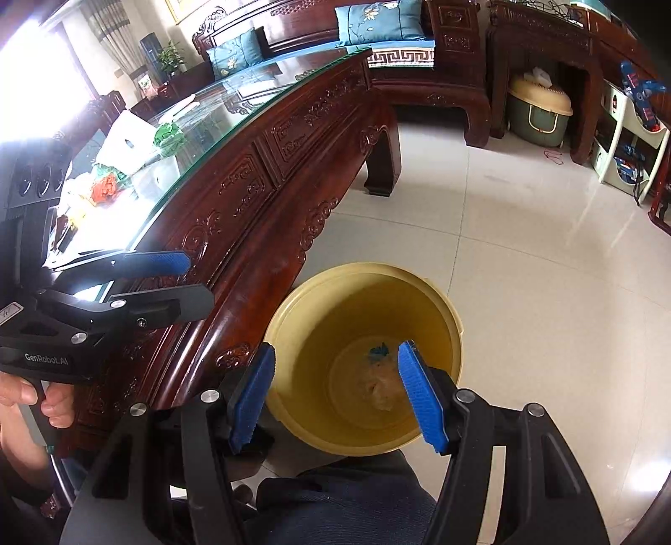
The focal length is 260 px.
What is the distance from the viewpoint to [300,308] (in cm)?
42.6

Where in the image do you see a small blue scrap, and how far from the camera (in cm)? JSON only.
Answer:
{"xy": [378, 350], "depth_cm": 56.5}

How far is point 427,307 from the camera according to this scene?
400 mm

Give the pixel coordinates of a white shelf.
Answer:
(629, 138)

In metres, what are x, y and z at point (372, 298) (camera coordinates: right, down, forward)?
(0.076, 0.032, 0.496)

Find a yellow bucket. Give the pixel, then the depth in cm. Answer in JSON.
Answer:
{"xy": [420, 302], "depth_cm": 42.1}

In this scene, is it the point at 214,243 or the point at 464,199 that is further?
the point at 464,199

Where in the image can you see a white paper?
(126, 138)

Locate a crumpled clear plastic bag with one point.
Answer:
(382,390)

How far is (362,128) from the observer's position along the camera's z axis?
53.2 cm

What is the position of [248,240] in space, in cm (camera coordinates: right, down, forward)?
(-11.9, -5.9, 34.6)

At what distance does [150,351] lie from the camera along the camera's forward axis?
0.777 feet

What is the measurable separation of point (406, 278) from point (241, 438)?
36.3 centimetres

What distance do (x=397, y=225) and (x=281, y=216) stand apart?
0.492m

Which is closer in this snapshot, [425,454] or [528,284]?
[425,454]

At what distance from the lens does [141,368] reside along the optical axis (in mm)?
227

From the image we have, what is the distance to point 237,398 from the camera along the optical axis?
0.077 m

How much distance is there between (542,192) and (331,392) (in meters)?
1.020

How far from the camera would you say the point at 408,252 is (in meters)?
0.725

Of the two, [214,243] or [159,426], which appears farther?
[214,243]

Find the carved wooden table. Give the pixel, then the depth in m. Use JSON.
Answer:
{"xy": [269, 176], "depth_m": 0.353}

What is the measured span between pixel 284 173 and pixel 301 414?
371 mm

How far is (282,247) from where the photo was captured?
39.2 centimetres
